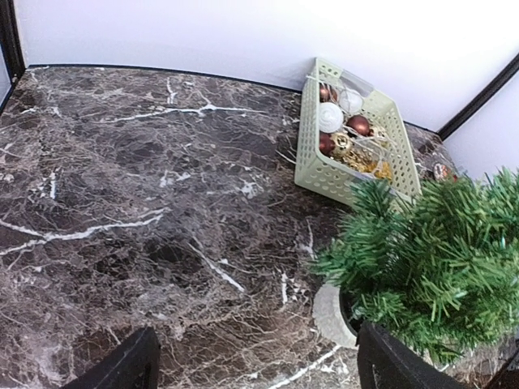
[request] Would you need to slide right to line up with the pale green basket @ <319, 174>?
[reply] Yes
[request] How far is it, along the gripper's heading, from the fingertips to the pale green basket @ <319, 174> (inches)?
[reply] 11.8
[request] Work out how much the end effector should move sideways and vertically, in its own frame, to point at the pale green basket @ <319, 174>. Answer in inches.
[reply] right: 3.5, then down: 1.6
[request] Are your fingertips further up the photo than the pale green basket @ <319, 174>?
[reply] No
